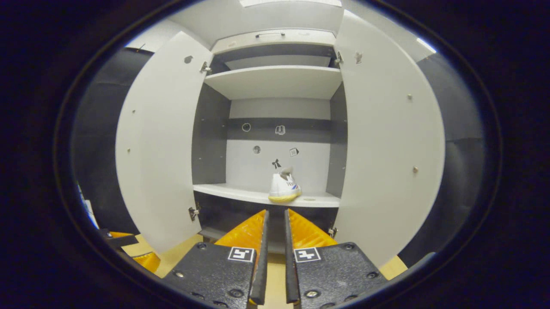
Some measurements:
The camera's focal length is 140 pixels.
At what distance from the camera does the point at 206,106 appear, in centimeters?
44.9 cm.

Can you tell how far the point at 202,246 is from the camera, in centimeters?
6.1 cm.

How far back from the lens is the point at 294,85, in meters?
0.470 m.

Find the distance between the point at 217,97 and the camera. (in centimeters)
51.1 cm.

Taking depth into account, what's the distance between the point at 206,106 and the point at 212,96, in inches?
2.4 in.

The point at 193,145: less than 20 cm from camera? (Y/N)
N.

